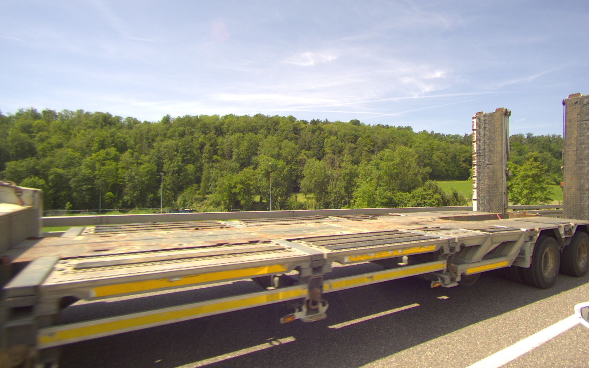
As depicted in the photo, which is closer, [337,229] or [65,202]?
[65,202]

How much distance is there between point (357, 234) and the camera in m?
3.84

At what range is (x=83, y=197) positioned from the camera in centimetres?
182

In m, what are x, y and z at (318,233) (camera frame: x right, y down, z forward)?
(0.26, 0.53, 3.53)

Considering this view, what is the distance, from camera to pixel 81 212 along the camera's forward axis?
1.87 metres

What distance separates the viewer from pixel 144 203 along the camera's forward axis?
205 centimetres

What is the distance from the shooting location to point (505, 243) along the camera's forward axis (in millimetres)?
4211

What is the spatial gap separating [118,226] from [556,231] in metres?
6.16

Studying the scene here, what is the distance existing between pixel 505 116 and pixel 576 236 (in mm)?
3834

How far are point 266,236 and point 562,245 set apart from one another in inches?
200

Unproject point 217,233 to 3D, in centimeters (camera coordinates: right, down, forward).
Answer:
(-89, 51, 342)

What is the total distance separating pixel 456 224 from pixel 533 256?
1.31 m

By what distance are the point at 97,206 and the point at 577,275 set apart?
7241mm

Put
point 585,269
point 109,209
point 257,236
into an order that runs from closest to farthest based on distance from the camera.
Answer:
point 109,209 < point 257,236 < point 585,269

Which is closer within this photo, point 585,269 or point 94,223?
point 94,223

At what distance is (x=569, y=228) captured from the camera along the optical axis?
18.1 feet

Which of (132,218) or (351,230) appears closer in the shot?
(132,218)

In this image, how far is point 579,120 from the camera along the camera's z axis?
6868mm

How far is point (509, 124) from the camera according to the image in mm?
8023

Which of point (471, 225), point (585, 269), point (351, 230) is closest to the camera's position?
point (351, 230)

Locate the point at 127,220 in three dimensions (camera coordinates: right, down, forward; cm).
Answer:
(-105, 20, 186)

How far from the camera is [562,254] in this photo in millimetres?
5299

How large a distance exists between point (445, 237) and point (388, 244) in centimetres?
93
